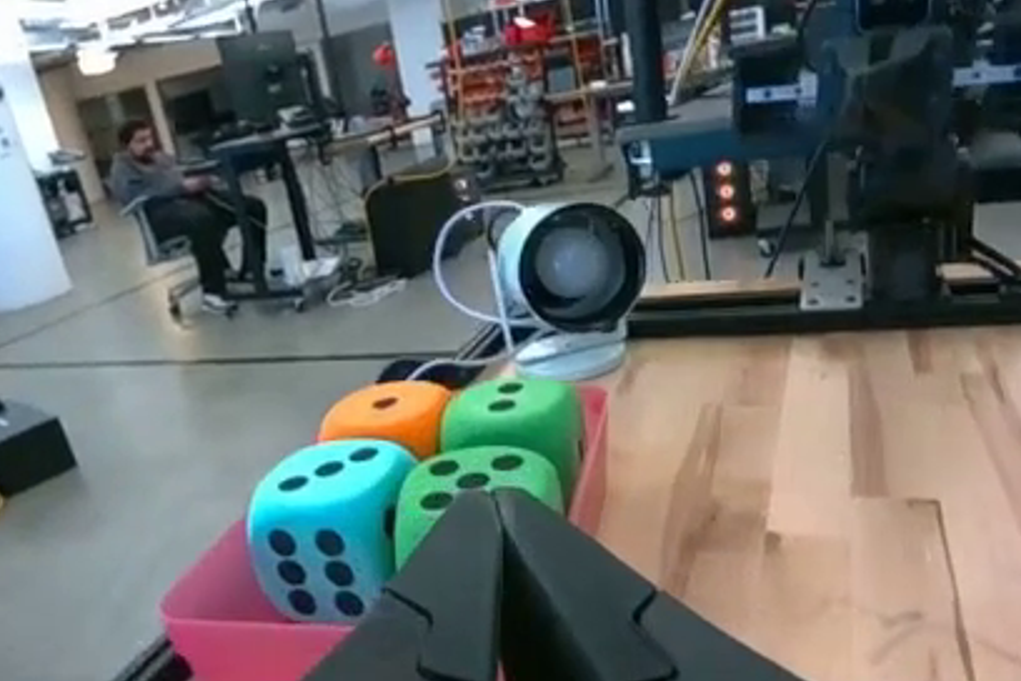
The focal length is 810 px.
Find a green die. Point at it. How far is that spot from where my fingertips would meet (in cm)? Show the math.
Where the fingertips would meet: at (497, 520), depth ≈ 11.0 cm
Green die: at (506, 411), depth ≈ 47.7 cm
Forward = object depth − fingertip depth = 47.7 − 11.0 = 36.7 cm
Right of the fingertips ≈ 3.9 cm
Down from the fingertips ≈ 0.0 cm
Straight-line distance = √(forward² + right² + down²) = √(36.7² + 3.9² + 0.0²) = 36.9 cm
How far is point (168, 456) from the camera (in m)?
3.074
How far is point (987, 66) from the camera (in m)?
0.485
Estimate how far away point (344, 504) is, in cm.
41.7
